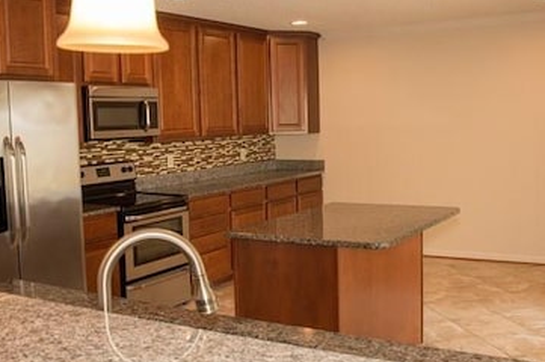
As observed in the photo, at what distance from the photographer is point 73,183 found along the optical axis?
379 cm

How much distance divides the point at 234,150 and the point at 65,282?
2.92 metres

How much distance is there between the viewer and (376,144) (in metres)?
6.48

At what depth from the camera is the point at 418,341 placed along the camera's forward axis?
3.77m

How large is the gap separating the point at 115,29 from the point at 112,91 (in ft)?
11.1

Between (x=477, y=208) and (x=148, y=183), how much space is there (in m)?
3.11

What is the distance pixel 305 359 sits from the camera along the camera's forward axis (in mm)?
1110

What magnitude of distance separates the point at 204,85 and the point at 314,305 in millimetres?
2821

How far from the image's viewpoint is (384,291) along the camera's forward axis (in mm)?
3392

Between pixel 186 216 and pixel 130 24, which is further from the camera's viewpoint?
pixel 186 216

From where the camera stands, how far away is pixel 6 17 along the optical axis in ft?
11.5

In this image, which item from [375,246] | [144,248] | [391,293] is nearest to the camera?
[375,246]

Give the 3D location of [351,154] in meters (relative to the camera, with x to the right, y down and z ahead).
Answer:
(0.83, -0.28, 6.63)

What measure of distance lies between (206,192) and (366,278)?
84.7 inches

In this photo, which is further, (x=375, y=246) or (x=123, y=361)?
(x=375, y=246)

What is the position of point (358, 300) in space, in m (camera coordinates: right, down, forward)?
(0.44, 0.61, 3.19)

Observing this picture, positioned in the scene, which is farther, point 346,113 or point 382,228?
point 346,113

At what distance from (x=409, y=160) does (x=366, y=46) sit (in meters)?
1.26

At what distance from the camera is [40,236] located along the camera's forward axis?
361 cm

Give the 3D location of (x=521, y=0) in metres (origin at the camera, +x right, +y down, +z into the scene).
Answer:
(1.95, -1.41, 4.87)

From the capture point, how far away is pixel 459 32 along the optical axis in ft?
19.5

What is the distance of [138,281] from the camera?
4.37 metres

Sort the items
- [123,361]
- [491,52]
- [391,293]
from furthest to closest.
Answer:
1. [491,52]
2. [391,293]
3. [123,361]
